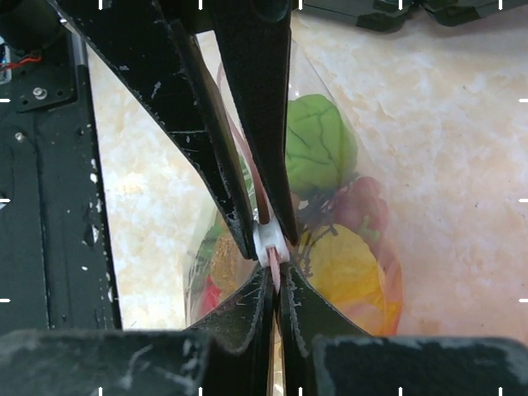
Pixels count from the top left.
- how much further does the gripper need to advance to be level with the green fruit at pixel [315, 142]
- Roughly 4.6 in
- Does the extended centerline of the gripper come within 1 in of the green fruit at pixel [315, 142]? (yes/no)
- No
